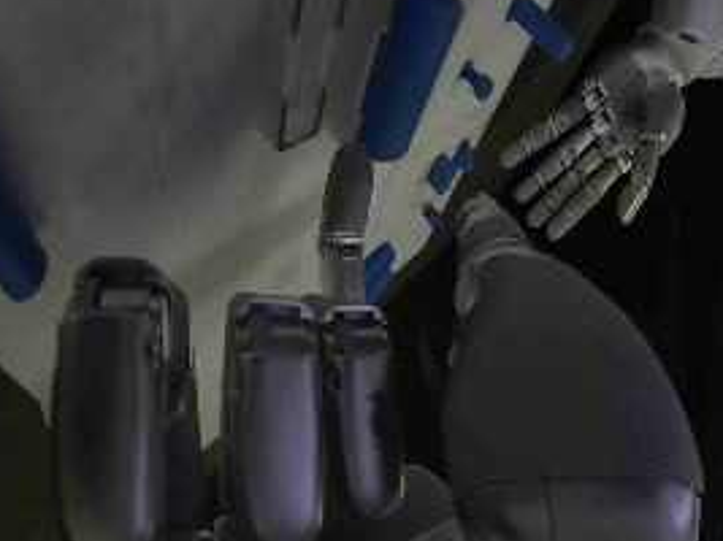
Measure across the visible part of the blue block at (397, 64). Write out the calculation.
Real span: about 2.2 cm
Edges: (374, 57), (435, 78)
Span in the image = sqrt((435 - 374)^2 + (78 - 57)^2) = 65 px
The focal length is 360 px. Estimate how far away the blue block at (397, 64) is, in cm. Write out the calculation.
Distance from the camera = focal length * real span / span in the image = 360 * 2.2 / 65 = 12.2 cm
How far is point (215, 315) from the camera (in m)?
0.163
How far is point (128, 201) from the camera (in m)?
0.091
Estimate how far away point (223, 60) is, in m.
0.091
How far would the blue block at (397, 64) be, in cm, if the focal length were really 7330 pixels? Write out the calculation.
Distance from the camera = focal length * real span / span in the image = 7330 * 2.2 / 65 = 248.1 cm
